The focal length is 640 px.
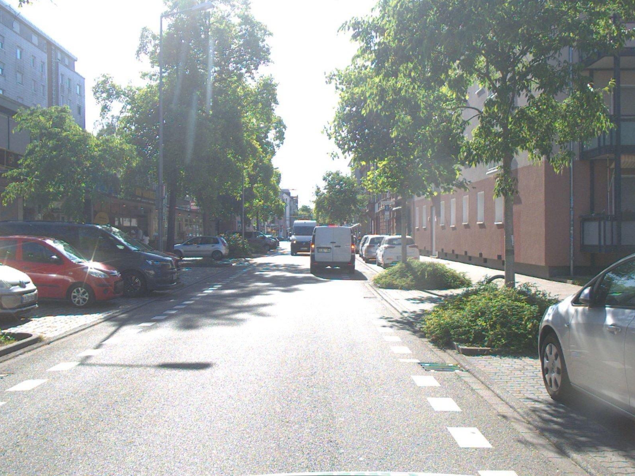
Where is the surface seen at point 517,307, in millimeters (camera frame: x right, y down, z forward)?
(2886, 955, 9195)

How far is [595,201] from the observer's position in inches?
810

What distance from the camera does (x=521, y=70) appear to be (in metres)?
9.31

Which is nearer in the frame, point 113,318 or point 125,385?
point 125,385

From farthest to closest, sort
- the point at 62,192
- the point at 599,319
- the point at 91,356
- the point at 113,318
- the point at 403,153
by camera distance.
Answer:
1. the point at 62,192
2. the point at 403,153
3. the point at 113,318
4. the point at 91,356
5. the point at 599,319

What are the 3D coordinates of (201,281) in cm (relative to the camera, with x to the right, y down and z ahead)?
(-425, 151, 2352)

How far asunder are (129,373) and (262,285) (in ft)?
43.4

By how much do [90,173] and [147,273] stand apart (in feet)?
15.0

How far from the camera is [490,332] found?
8.98 metres

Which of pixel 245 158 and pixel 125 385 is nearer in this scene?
pixel 125 385

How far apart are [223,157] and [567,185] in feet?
76.3

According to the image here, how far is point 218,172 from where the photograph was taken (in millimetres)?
38904

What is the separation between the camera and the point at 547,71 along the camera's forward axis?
895 cm

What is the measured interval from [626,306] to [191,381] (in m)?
4.37

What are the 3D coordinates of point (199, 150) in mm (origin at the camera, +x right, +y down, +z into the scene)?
(-5558, -3913, 30359)

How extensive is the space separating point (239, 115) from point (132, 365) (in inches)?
1298

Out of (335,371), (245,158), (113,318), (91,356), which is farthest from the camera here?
(245,158)

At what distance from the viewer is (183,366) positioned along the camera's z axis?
7722 millimetres

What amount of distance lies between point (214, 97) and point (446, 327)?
3378 centimetres

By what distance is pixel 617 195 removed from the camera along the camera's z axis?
62.0 ft

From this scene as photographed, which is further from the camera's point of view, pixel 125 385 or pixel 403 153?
pixel 403 153

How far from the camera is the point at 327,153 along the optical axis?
18272 mm

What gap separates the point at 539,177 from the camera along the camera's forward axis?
21.2 metres
